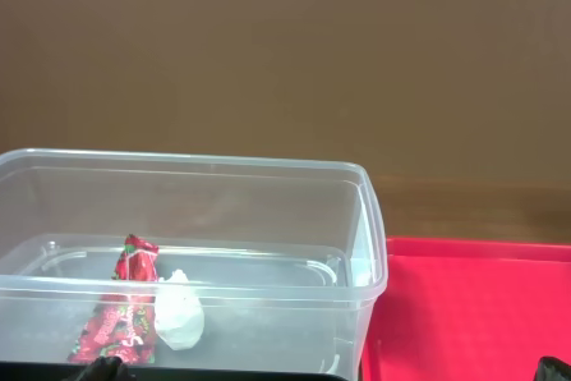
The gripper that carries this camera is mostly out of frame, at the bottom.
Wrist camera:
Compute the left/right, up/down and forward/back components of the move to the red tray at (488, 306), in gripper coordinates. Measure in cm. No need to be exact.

14 cm right, then 16 cm down, then 24 cm forward

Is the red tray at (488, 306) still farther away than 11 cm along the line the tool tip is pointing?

Yes

